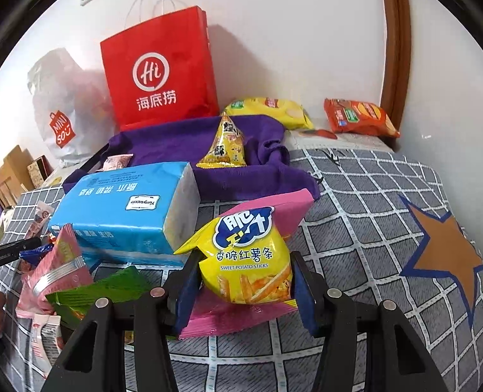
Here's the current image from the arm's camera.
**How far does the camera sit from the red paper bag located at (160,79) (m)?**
0.308 m.

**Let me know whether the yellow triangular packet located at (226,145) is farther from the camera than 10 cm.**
Yes.

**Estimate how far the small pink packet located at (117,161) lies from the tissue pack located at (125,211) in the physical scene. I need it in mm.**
207 mm.

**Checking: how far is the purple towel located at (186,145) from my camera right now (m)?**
0.334 m.

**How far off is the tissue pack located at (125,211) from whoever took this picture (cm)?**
12.8 cm.

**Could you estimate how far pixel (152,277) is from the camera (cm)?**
14.4 cm.

